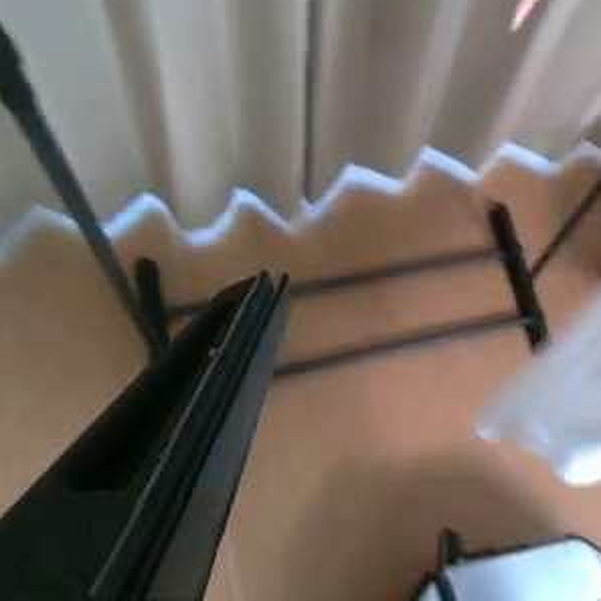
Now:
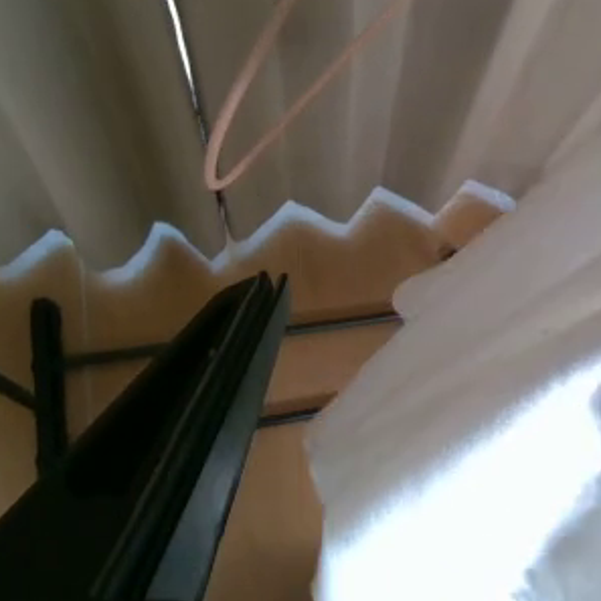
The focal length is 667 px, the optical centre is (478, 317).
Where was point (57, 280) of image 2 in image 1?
[152, 240]
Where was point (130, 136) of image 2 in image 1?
[239, 97]
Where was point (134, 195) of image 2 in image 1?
[230, 164]
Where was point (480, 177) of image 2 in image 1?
[517, 139]
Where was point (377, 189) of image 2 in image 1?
[426, 149]
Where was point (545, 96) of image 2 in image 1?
[584, 56]
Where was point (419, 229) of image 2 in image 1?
[463, 185]
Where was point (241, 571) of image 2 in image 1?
[337, 487]
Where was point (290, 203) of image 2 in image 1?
[351, 166]
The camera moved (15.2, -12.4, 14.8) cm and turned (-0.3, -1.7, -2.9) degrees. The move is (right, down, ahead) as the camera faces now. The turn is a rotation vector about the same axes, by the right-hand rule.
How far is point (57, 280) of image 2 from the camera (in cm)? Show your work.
Same point in image 1: (152, 240)
Lens distortion: small
Corrected for the turn = (152, 240) rotated by (0.3, 1.7, 2.9) degrees = (180, 222)
Shift in x = 180 - 57 = 123 px
Pixels from centre = 180 - 478 = -298 px
Depth = (focal length * move right - pixels from centre * move ahead) / shift = (667 * 15.2 - (-298) * 14.8) / 123 = (10138.4 - (-4410.4)) / 123 = 14548.8 / 123 = 118.3 cm
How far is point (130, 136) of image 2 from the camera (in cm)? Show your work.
Same point in image 1: (239, 97)
Lens distortion: small
Corrected for the turn = (239, 97) rotated by (0.3, 1.7, 2.9) degrees = (272, 84)
Shift in x = 272 - 130 = 142 px
Pixels from centre = 272 - 478 = -206 px
Depth = (focal length * move right - pixels from centre * move ahead) / shift = (667 * 15.2 - (-206) * 14.8) / 142 = (10138.4 - (-3048.8)) / 142 = 13187.2 / 142 = 92.9 cm
